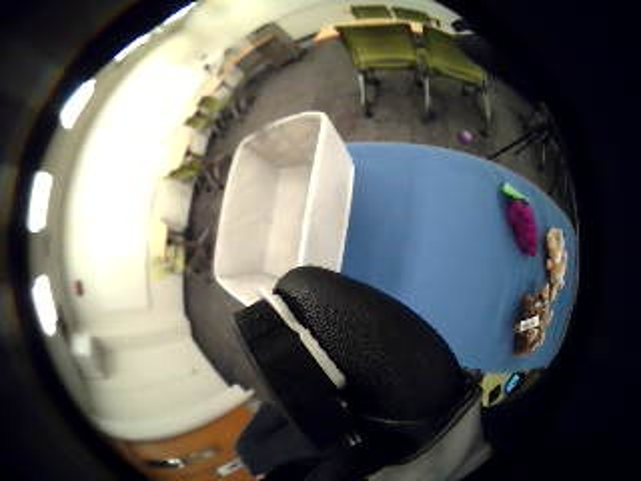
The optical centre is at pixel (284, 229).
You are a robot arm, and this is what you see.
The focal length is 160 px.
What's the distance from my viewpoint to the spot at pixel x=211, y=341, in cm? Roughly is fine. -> Approx. 200 centimetres.
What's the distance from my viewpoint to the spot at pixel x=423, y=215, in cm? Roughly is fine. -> Approx. 24 centimetres.
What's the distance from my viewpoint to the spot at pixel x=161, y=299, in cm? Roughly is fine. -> Approx. 229 centimetres.
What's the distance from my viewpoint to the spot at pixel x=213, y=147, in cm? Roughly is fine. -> Approx. 238 centimetres.
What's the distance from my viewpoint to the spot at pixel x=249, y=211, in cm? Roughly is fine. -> Approx. 40 centimetres.
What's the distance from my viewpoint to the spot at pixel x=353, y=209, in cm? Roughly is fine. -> Approx. 33 centimetres.
